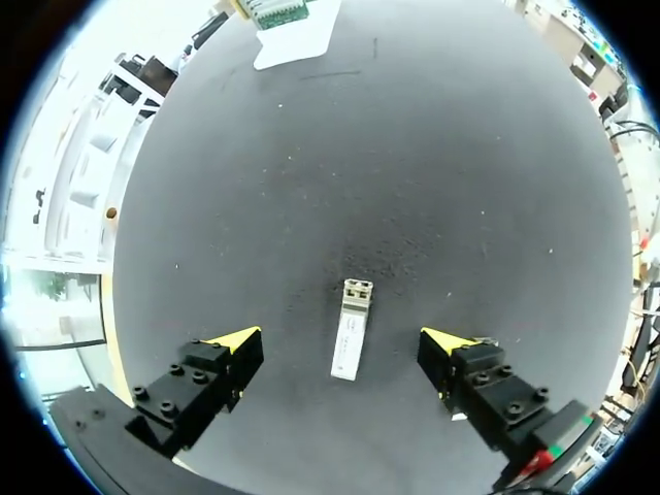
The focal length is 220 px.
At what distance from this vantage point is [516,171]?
105mm

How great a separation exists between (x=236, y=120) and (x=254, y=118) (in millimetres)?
21

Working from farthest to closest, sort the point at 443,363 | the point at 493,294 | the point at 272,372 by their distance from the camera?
1. the point at 272,372
2. the point at 493,294
3. the point at 443,363

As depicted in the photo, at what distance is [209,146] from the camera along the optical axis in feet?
0.509

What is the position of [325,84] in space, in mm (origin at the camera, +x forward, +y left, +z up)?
(139, 12, 138)

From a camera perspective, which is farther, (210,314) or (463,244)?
(210,314)

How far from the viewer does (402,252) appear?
11.6 cm

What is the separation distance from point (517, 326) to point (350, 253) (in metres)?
0.118

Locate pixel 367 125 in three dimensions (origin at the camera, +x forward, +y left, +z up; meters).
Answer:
(0.128, -0.019, 0.086)

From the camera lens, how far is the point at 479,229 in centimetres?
10.8

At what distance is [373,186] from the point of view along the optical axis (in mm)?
123

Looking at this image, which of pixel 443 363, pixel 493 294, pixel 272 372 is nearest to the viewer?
pixel 443 363

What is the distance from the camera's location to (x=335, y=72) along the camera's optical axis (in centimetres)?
13.9

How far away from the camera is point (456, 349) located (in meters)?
0.073

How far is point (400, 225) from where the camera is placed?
11.8 cm

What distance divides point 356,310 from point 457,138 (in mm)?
128

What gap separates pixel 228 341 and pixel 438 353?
9.3cm

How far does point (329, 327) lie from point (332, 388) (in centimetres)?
4.1

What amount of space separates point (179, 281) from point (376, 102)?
21.0 centimetres

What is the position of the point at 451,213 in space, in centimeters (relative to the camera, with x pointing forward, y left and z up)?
(11.3, -6.4, 2.2)

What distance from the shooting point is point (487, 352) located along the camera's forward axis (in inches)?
2.50

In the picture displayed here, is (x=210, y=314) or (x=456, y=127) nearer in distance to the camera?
(x=456, y=127)

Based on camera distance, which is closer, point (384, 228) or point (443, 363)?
point (443, 363)
